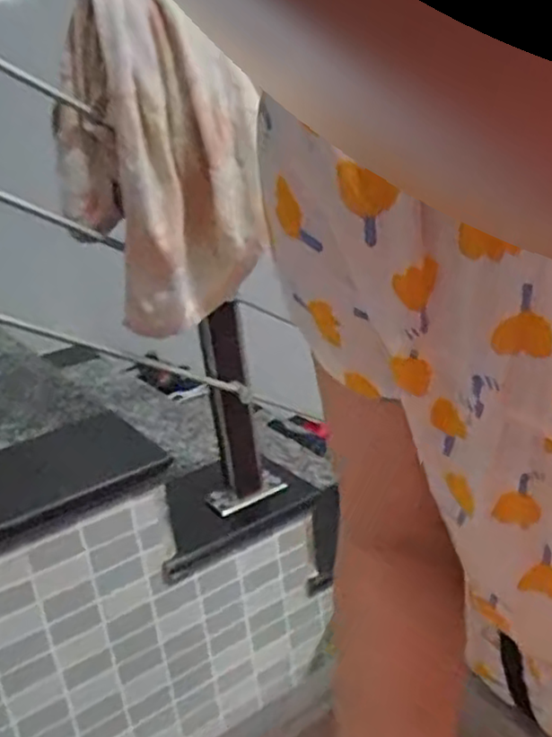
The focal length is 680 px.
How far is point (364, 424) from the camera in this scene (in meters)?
0.377

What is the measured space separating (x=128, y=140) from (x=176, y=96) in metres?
0.073

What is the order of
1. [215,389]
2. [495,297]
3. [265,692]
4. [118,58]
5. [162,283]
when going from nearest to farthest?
[495,297]
[118,58]
[162,283]
[215,389]
[265,692]

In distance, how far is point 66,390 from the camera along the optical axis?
1.121 metres

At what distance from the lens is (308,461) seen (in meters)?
1.475

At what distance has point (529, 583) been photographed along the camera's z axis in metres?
0.331

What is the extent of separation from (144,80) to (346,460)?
1.713ft

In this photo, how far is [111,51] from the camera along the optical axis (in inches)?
27.93

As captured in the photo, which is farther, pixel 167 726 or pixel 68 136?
pixel 167 726

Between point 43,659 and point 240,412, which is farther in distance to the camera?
point 240,412

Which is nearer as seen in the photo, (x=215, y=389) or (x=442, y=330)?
(x=442, y=330)

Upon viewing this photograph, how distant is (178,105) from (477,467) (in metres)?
0.587

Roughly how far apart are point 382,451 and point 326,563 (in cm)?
82.5

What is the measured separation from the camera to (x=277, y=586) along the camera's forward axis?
1098 mm

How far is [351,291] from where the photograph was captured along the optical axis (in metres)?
0.290

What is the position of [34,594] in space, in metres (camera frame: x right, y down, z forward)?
(-0.303, 0.284, 0.852)

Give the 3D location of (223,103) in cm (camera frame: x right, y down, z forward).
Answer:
(-5.8, -28.9, 74.9)

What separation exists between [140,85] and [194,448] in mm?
709

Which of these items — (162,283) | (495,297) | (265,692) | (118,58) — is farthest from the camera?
(265,692)

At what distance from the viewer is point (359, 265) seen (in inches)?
10.98

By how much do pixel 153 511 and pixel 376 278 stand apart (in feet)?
2.377

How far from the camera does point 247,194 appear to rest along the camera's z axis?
783 millimetres

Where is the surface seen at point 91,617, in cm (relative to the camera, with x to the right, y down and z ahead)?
(-24.7, 33.2, 90.7)
